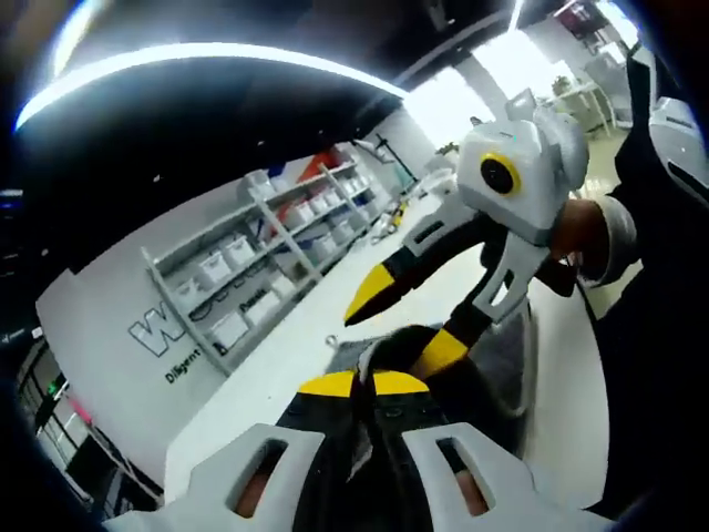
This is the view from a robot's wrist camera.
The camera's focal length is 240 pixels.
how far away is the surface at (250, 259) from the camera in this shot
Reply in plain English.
The surface at (250, 259) appears at a camera distance of 227 cm.

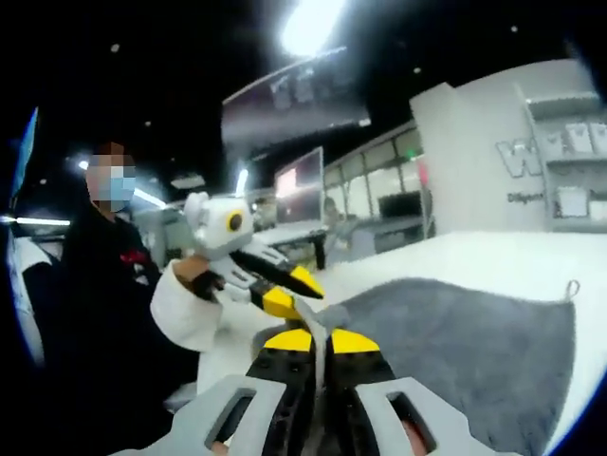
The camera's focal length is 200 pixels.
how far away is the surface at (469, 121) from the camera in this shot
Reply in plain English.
The surface at (469, 121) appears at a camera distance of 175 cm.

